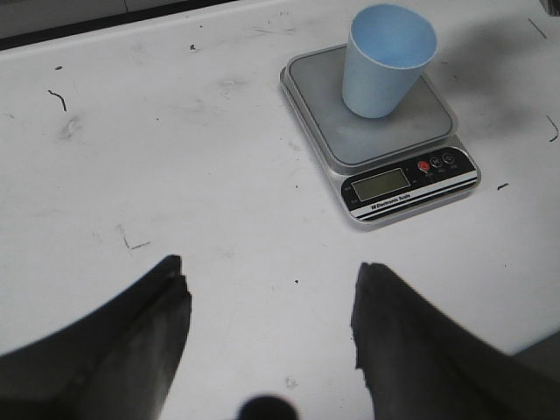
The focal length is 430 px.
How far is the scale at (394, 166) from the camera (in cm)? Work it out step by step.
Real span ≈ 14.4 cm
Edges: (318, 157), (439, 97)
Span in pixels = √((439 − 318)² + (157 − 97)²) = 135 px
Depth = focal length × real span ÷ span in pixels = 430 × 14.4 ÷ 135 = 45.9 cm
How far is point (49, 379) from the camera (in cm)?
6.3
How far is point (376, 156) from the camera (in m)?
0.409
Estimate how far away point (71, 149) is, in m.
0.428
